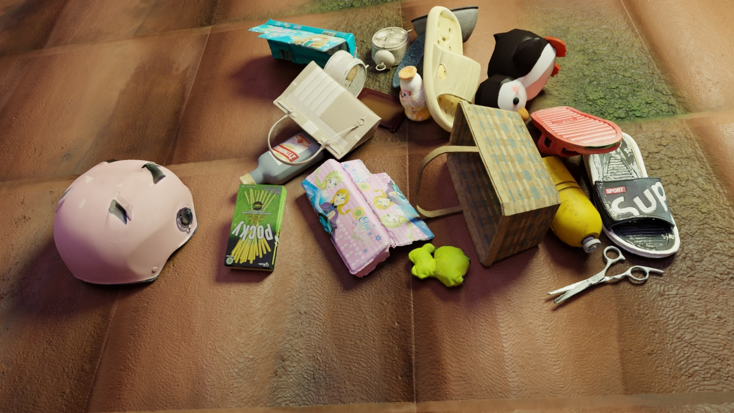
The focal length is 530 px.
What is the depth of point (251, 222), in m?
0.897
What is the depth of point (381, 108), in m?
1.073
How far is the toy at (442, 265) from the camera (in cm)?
82.8
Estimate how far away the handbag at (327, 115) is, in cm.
99.0
